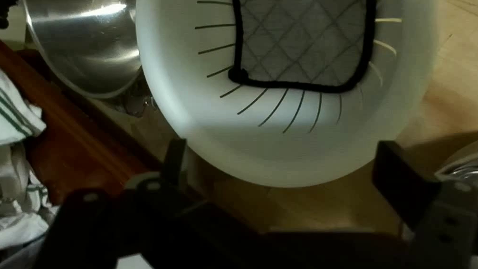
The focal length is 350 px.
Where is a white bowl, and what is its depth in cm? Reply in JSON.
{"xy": [193, 105], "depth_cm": 37.0}
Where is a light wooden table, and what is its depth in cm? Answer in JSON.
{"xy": [463, 61], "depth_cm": 34.3}
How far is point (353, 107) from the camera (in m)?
0.341
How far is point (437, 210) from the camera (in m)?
0.095
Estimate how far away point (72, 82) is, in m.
0.481
